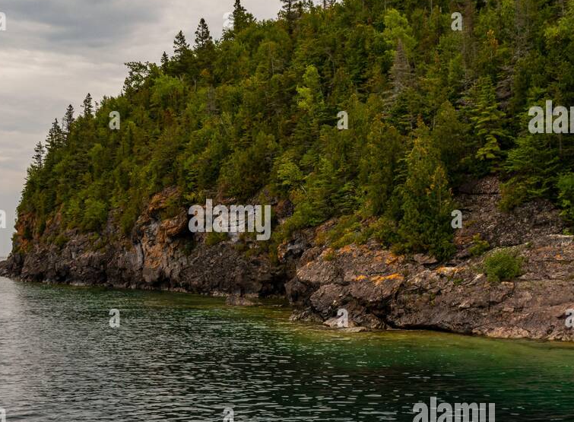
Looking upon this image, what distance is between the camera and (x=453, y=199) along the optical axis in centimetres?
7392

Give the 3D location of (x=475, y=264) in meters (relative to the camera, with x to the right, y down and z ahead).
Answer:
(18.54, 5.36, 65.82)

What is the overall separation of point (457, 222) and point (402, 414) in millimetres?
39942

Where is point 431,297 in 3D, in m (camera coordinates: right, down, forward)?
(14.33, 8.72, 65.78)

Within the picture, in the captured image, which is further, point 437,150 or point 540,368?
point 437,150

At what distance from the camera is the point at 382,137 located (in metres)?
80.1

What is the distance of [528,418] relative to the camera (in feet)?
109

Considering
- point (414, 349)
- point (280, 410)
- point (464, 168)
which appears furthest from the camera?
point (464, 168)

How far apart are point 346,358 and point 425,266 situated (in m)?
21.3

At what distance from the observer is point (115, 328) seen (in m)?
70.8

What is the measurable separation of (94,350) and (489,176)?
4765 centimetres

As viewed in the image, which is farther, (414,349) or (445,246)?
(445,246)

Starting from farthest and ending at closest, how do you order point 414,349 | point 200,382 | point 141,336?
point 141,336 > point 414,349 > point 200,382

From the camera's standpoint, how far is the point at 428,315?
65.1 meters

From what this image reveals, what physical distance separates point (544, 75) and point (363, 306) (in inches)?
1261

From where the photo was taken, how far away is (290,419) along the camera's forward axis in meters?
33.3

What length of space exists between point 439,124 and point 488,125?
5.52m

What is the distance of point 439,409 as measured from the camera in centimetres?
3440

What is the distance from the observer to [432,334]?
61982 millimetres

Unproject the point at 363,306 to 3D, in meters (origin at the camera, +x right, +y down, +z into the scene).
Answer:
(8.10, 10.23, 69.33)

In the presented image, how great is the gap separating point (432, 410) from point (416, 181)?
40.5 metres

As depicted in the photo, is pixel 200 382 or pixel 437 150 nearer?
pixel 200 382

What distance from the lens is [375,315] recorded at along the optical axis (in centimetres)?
6900
